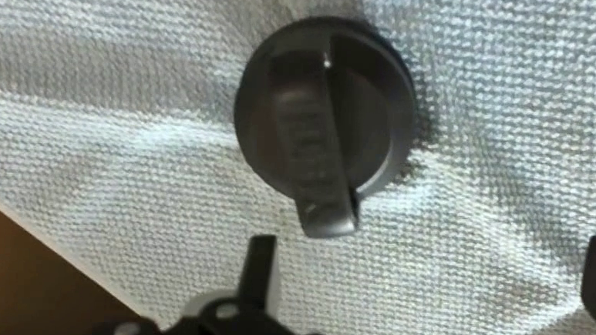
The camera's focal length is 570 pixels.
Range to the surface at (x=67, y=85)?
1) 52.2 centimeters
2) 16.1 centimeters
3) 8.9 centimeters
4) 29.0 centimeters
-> 4
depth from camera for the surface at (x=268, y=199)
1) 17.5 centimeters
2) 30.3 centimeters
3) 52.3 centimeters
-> 2
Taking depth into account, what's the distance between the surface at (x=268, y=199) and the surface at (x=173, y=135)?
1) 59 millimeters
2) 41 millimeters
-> 1
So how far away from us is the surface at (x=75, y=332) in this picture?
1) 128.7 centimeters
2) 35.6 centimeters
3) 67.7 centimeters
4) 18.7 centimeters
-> 2
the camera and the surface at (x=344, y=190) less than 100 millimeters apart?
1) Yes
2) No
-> 2
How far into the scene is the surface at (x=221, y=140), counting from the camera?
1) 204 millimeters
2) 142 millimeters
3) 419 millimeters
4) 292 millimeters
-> 4
